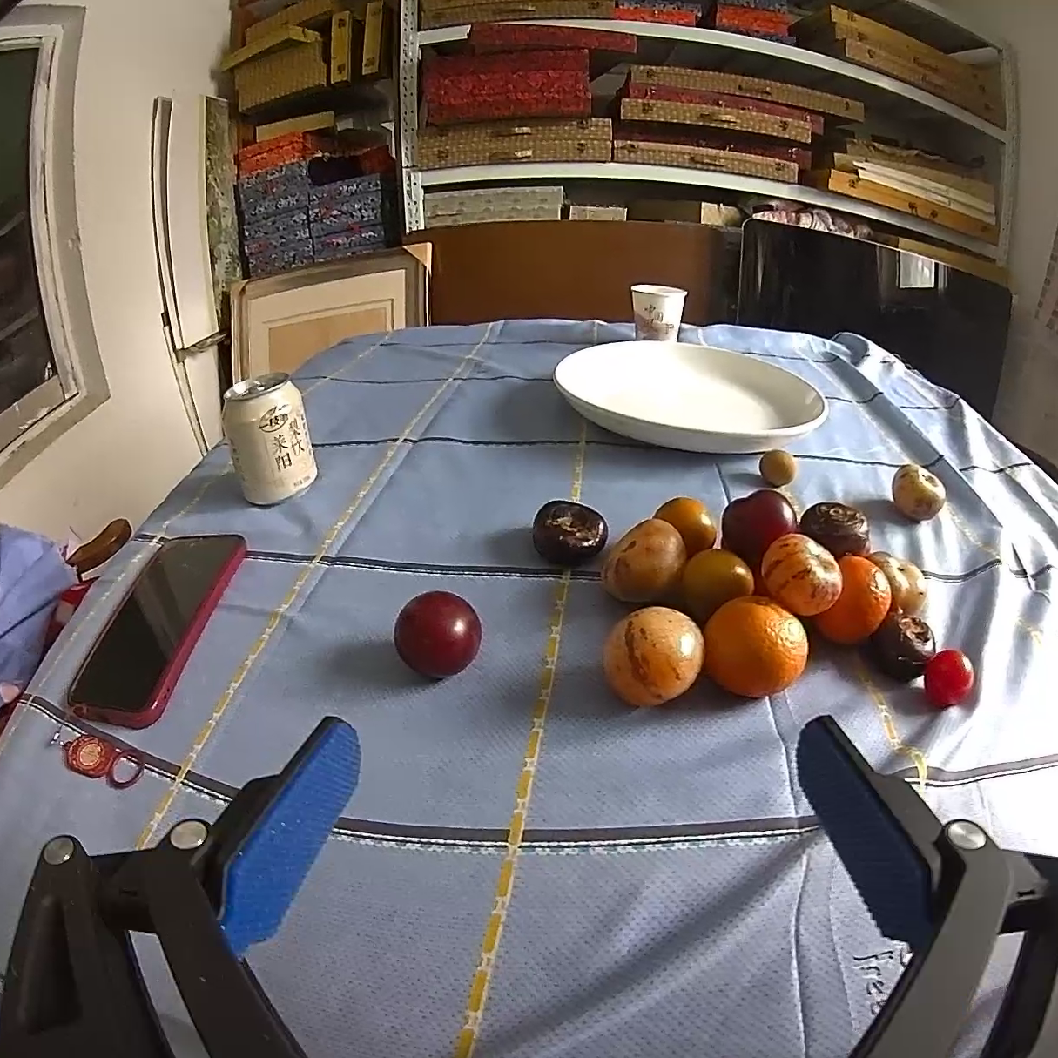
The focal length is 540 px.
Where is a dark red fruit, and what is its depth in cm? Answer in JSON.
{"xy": [436, 626], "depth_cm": 22.8}
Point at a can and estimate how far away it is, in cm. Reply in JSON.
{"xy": [262, 410], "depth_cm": 32.0}
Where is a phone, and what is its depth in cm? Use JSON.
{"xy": [131, 670], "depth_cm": 22.0}
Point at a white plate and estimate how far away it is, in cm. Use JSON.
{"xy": [673, 394], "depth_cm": 51.3}
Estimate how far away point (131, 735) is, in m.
0.20
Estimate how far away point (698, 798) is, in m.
0.18
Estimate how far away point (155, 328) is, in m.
1.01
